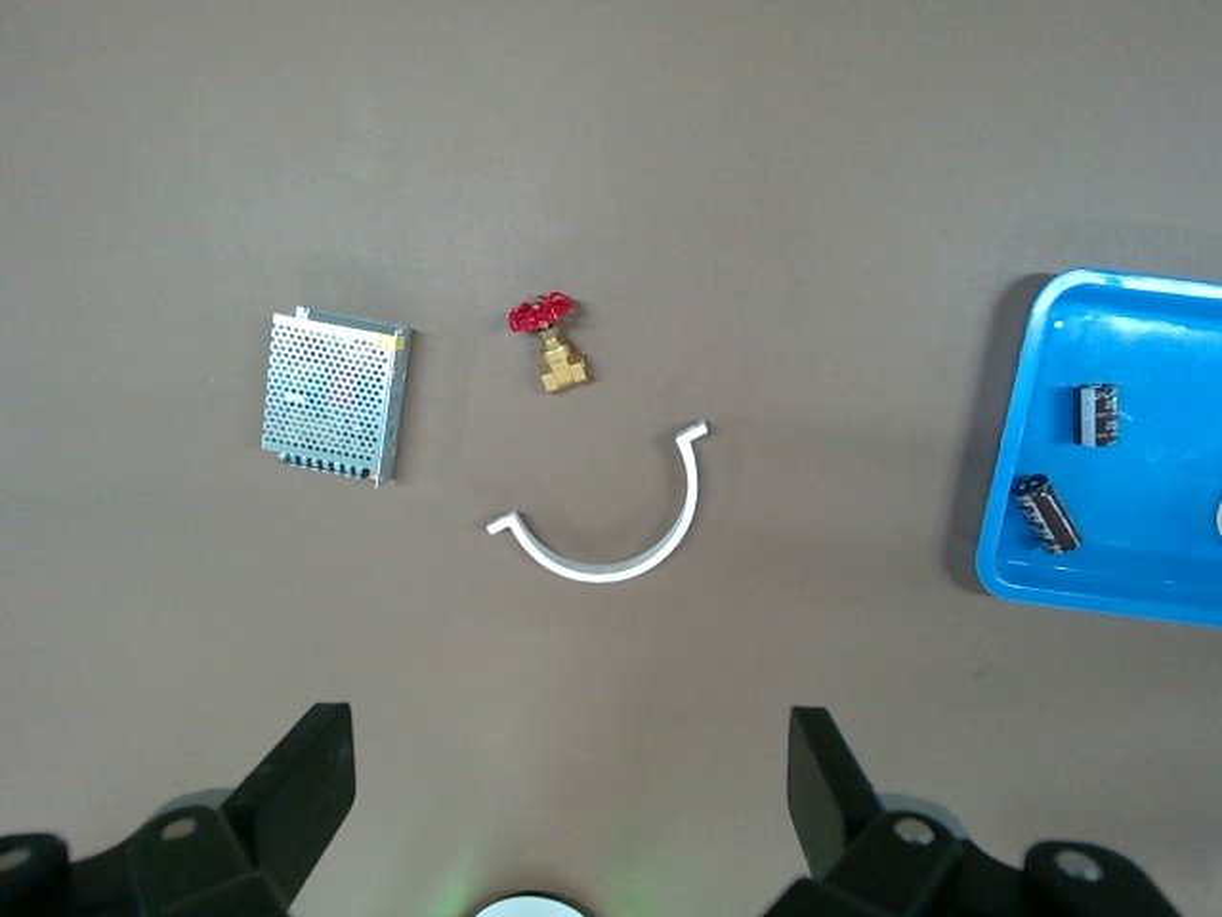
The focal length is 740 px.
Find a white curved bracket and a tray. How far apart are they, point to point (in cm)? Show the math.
White curved bracket: at (566, 568), depth ≈ 62.2 cm
Tray: at (1142, 495), depth ≈ 60.6 cm
Difference in the image plane ≈ 48.1 cm
Depth difference = 62.2 − 60.6 = 1.6 cm
Straight-line distance = √(difference in the image plane² + depth difference²) = √(48.1² + 1.6²) = 48.1 cm
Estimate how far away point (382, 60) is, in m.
0.571
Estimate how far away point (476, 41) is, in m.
0.565
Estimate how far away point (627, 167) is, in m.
0.577
